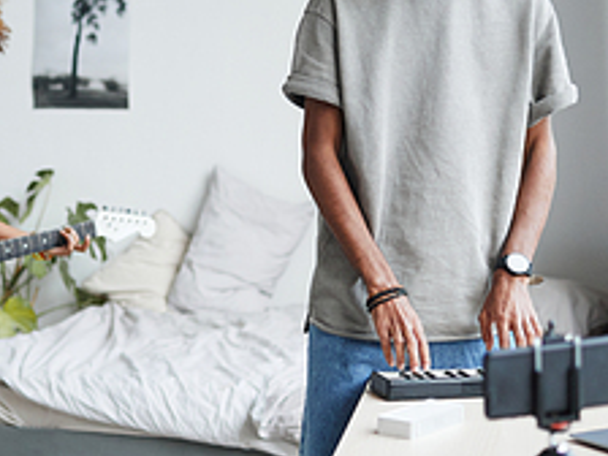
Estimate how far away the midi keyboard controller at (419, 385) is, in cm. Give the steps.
Edge pixels: (368, 387), (483, 383)
Physical size ≈ 14.7 cm
Size in the image = √((483 − 368)² + (387 − 383)²) = 115 px
Focal length ≈ 1100 px
Distance = focal length × physical size ÷ size in the image = 1100 × 14.7 ÷ 115 = 140.6 cm
